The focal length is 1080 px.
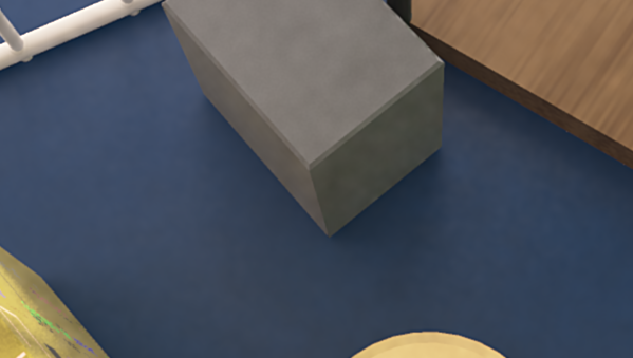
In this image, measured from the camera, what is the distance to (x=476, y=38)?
17.73 inches

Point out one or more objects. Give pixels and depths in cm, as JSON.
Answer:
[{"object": "block", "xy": [312, 76], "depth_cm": 37.9}]

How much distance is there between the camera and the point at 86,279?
449 mm

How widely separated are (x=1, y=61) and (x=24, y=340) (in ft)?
0.725

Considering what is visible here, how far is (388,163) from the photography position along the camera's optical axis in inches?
16.56

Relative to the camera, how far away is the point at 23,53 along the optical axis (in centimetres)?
47.7

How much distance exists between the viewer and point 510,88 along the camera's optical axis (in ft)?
1.472

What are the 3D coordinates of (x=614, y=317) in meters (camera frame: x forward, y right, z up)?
(0.422, 0.117, -0.054)

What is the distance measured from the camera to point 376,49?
380 millimetres

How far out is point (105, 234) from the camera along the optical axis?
0.454m

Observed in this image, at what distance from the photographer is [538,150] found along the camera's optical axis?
0.448 metres

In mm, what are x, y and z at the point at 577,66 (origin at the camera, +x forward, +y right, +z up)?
(442, 106, 46)
